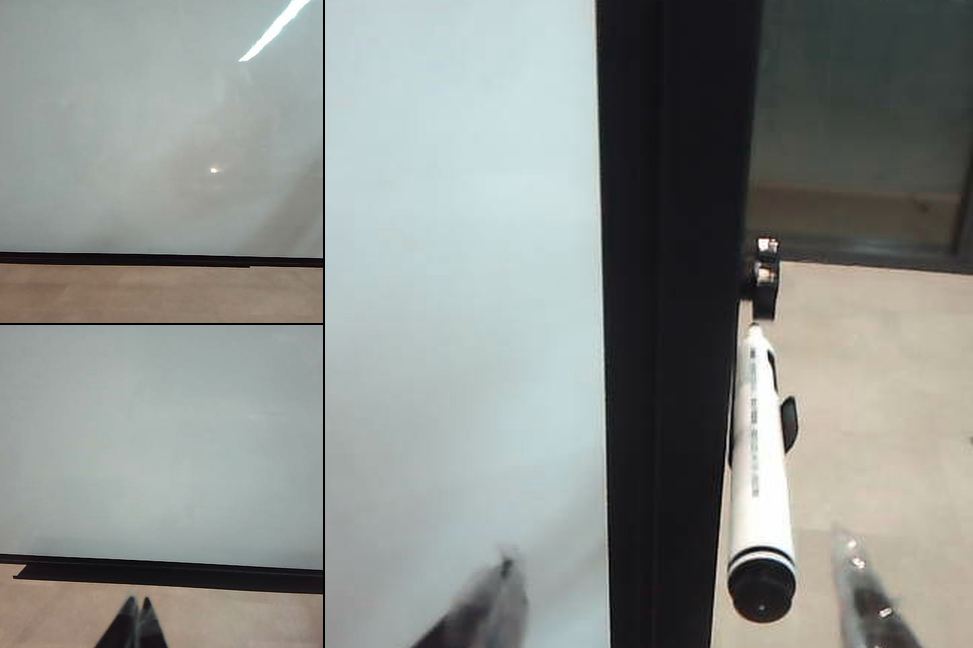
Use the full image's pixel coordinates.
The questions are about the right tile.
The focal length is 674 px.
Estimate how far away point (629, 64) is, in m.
0.148
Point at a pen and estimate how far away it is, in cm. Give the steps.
Location: (761, 468)
Opposite edges: (731, 473), (785, 473)
Size in pixels = 785 - 731 = 54 px
Physical size ~ 1.4 cm
Distance = focal length * physical size / size in pixels = 674 * 1.4 / 54 = 17.5 cm
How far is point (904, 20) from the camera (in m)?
1.931
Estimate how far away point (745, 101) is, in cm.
14.3
